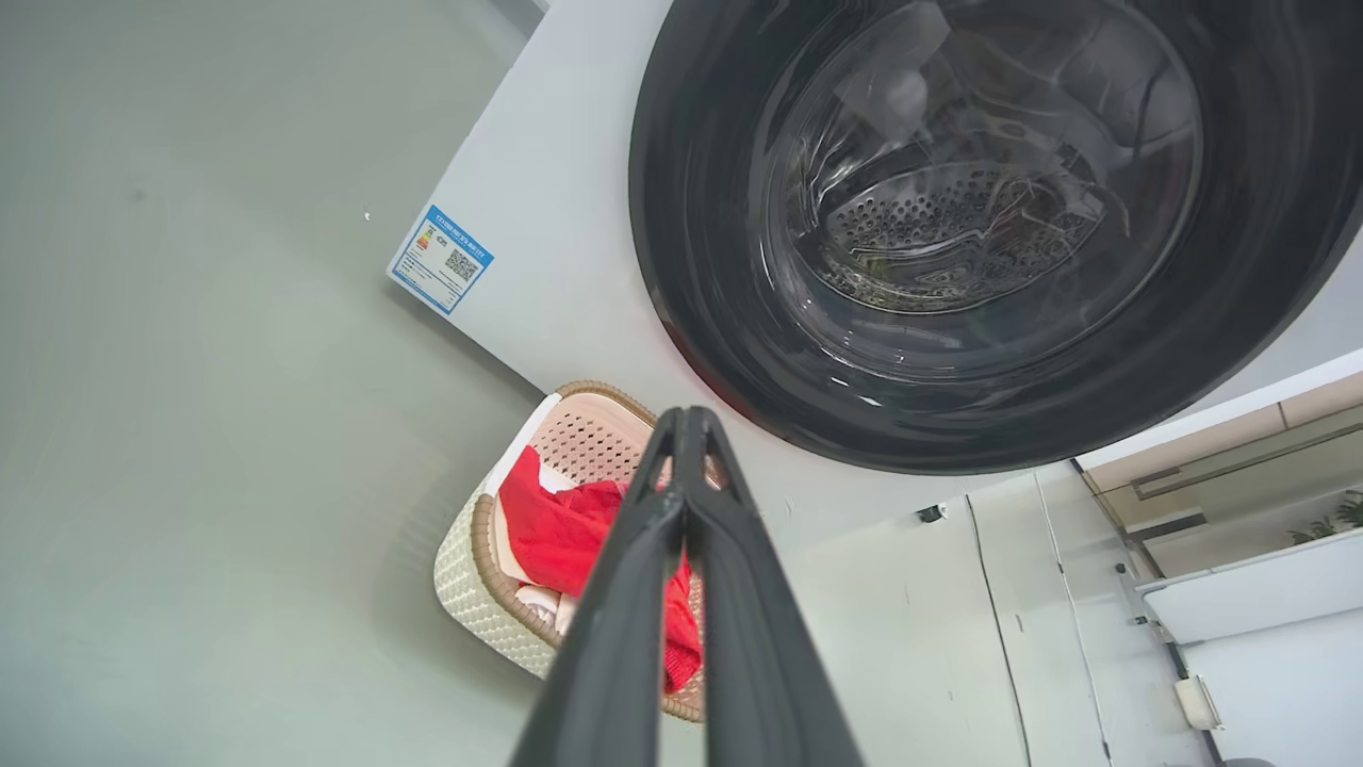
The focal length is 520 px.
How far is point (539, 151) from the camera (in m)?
0.415
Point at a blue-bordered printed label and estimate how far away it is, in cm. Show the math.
Position in the image: (442, 264)
Edges: (411, 238), (471, 285)
Size in the image = sqrt((471 - 411)^2 + (285 - 238)^2) = 76 px
Actual size: about 7.0 cm
Distance = focal length * actual size / size in the image = 520 * 7.0 / 76 = 47.9 cm
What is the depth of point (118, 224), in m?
0.407
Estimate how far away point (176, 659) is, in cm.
32.5
